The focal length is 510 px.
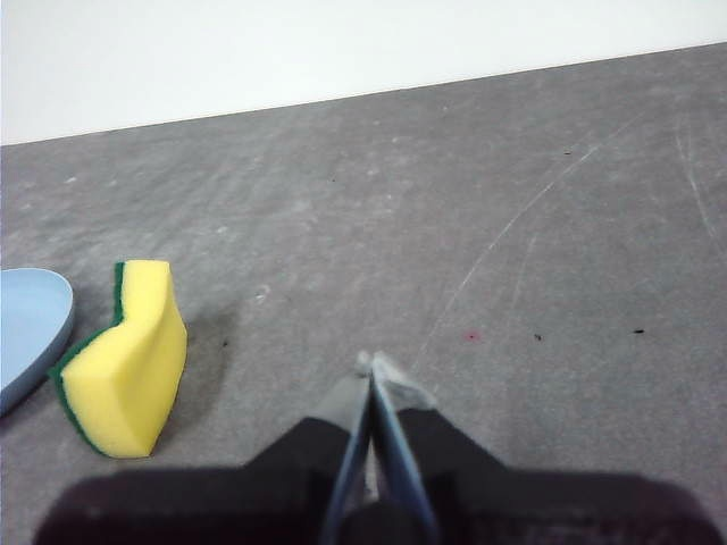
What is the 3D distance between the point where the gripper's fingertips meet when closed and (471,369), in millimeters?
158

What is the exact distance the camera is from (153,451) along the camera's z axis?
0.890ft

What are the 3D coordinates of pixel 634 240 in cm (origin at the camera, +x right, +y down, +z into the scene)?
(17.7, -2.1, 34.7)

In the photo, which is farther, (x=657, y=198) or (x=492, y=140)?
(x=492, y=140)

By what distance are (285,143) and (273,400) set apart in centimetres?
42.1

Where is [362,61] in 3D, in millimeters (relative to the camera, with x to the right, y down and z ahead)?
(-14, -297, 728)

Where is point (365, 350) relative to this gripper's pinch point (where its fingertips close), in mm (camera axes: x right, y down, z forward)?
(-4, 22, 174)

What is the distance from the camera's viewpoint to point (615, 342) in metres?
0.28

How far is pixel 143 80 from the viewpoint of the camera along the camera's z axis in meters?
0.78

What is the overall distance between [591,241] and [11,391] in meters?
0.38

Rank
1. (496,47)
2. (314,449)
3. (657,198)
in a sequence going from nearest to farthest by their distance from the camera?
(314,449)
(657,198)
(496,47)

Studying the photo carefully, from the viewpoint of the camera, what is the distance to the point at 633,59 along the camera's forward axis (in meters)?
0.66

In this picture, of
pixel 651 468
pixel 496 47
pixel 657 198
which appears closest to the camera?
pixel 651 468

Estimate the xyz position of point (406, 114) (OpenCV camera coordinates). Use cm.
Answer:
(4.2, -19.8, 64.6)

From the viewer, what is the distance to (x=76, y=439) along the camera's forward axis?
28.7 cm

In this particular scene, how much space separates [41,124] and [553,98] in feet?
2.61

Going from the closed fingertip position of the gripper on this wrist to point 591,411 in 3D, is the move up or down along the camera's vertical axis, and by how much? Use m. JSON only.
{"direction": "down", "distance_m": 0.041}

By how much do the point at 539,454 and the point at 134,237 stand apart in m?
0.41

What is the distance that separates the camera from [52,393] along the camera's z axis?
12.69 inches

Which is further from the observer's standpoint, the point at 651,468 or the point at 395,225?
the point at 395,225

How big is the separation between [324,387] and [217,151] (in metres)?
0.46

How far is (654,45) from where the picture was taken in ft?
2.19

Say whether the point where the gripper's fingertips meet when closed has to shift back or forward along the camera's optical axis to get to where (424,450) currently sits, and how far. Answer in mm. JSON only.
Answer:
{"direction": "back", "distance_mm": 50}

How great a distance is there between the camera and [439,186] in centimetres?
46.4

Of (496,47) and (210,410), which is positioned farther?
(496,47)

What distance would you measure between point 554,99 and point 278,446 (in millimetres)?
602

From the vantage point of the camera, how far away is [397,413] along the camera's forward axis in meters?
0.10
